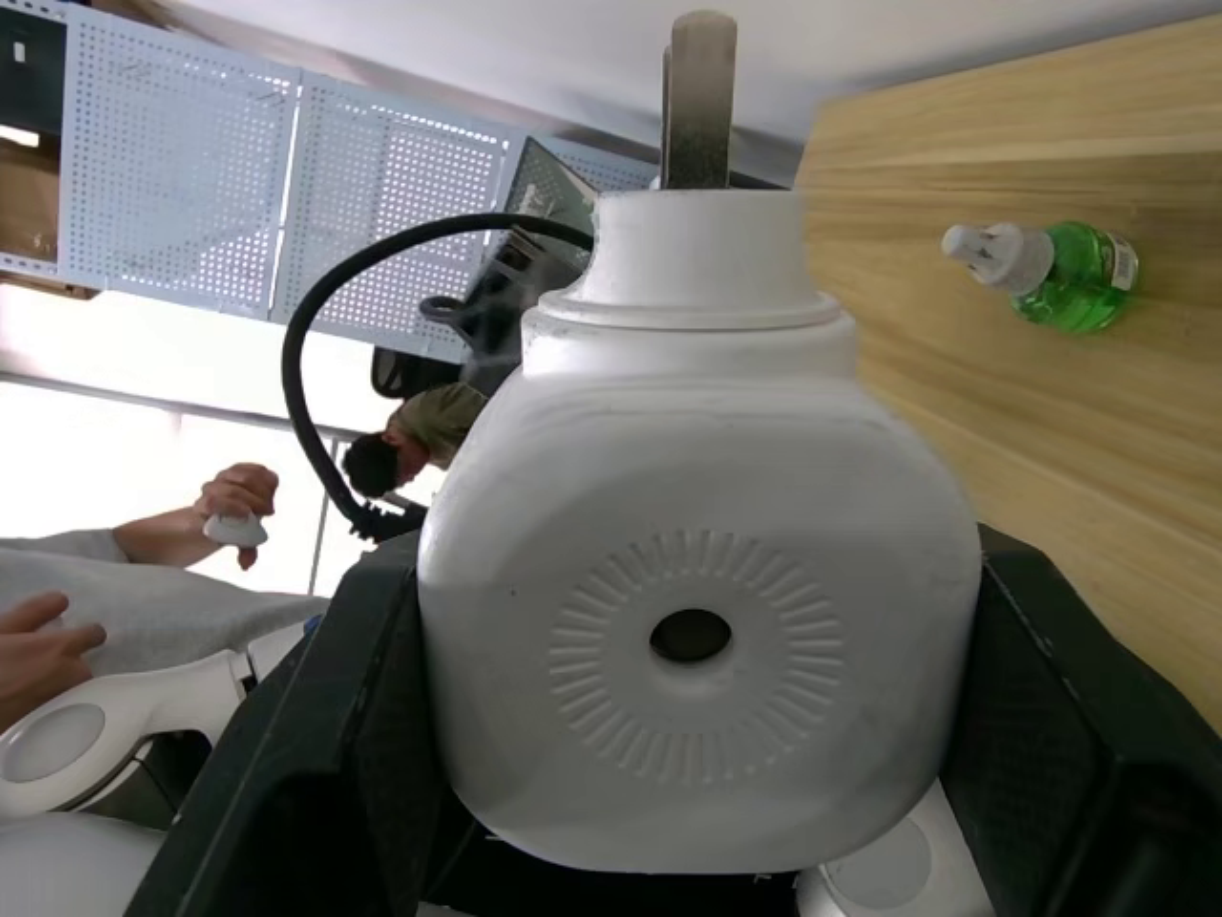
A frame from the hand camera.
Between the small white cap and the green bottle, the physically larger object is the green bottle.
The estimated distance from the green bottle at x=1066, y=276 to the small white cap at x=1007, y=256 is three centimetres.
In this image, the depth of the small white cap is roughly thirty-one centimetres.
